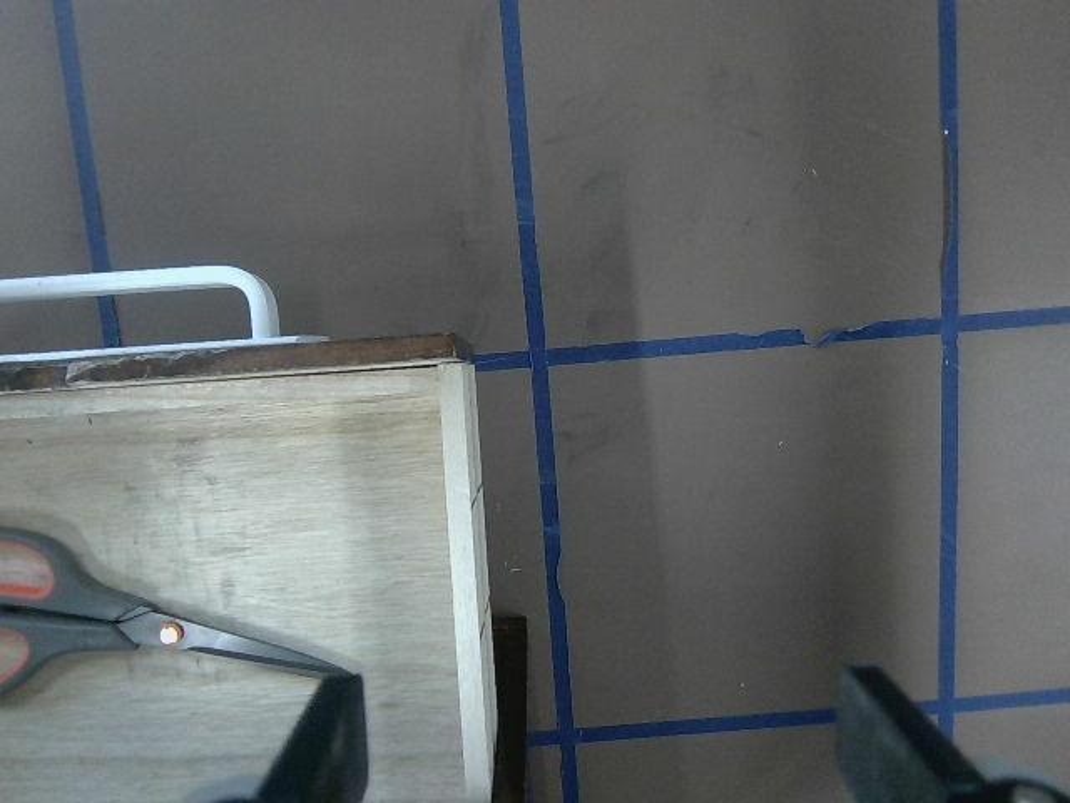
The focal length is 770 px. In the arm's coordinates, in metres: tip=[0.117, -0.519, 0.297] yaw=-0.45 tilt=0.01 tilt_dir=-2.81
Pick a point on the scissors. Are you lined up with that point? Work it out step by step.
Scissors: pixel (57, 611)
Spot straight below the gripper: (565, 447)
Gap right in the picture ~ -0.227 m
Gap up in the picture ~ -0.050 m
Picture right, in the arm's axes = (cos(yaw), sin(yaw)) = (cos(-0.45), sin(-0.45)) = (0.900, -0.435)
Picture up, in the arm's axes = (-sin(yaw), cos(yaw)) = (0.435, 0.900)
Move = gap right * picture right + gap up * picture up = -0.227 * (0.900, -0.435) + (-0.050) * (0.435, 0.900) = (-0.226, 0.054) m
Target = tip + move = (0.117, -0.519) + (-0.226, 0.054) = (-0.109, -0.465) m
Distance to move = sqrt((-0.226)**2 + 0.054**2) = 0.232 m
Lined up (within 0.02 m)? 0.232 >= 0.02, so no
